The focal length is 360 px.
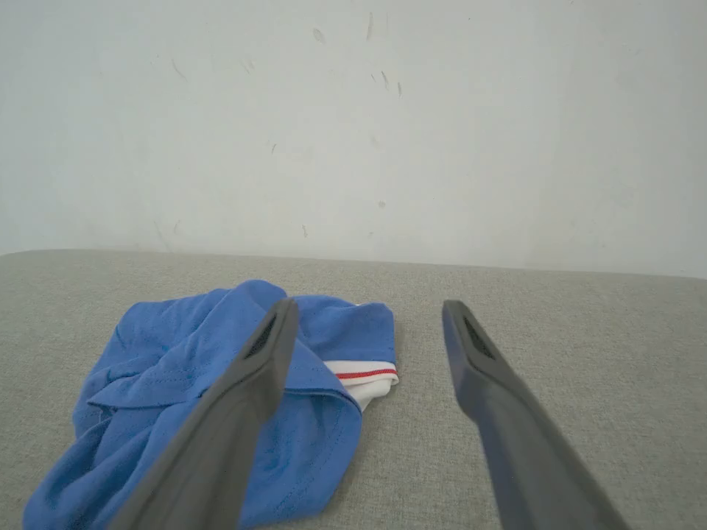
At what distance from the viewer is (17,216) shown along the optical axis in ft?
2.297

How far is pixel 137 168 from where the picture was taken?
1.932 feet

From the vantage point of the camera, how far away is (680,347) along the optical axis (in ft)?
0.942

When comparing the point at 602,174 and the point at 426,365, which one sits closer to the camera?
the point at 426,365

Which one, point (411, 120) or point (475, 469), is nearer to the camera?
point (475, 469)

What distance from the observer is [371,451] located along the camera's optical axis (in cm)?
21.8

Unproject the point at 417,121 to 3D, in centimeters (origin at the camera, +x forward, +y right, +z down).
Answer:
(46.5, 8.3, -18.5)

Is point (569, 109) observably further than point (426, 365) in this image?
Yes

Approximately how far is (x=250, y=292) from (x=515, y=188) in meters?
0.388

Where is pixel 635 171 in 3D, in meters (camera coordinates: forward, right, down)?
(0.439, 0.358, -0.120)

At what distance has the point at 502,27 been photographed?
0.395m

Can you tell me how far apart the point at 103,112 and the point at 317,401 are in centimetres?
57.3

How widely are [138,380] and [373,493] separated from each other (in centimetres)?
14.7

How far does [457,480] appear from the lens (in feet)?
0.655

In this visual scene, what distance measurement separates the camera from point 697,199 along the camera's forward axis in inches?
17.24

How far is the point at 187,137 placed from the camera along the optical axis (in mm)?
544

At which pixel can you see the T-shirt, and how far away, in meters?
(183, 338), 0.238 meters

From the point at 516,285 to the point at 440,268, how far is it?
9.0 centimetres
